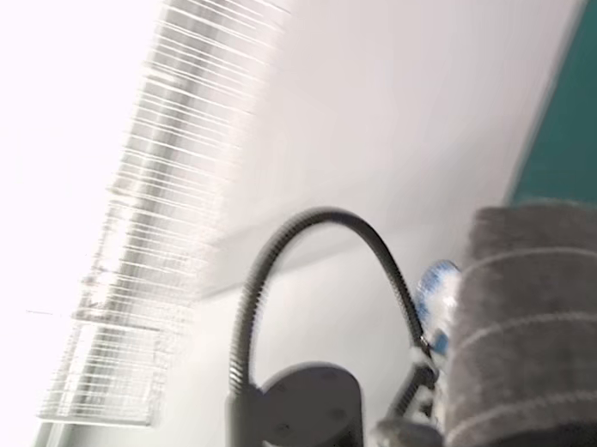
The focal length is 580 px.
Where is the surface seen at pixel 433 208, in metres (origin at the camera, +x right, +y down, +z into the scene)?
(0.169, -0.017, 0.696)

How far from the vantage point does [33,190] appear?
0.600m

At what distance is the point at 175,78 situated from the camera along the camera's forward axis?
56.5 centimetres

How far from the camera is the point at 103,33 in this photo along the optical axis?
0.557m

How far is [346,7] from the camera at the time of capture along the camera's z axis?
23.37 inches

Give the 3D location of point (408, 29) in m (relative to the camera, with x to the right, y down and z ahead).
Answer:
(0.122, -0.199, 0.613)

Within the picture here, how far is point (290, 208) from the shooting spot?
0.664 m

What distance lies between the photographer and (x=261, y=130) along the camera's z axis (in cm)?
62.9

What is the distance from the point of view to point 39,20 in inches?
21.53

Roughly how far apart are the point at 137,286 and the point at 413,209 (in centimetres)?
30.3

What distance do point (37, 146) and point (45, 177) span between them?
2.7cm

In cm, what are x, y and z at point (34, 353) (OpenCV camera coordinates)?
(-23.8, 11.4, 65.9)

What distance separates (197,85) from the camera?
574 millimetres

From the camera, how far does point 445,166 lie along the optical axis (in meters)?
0.679
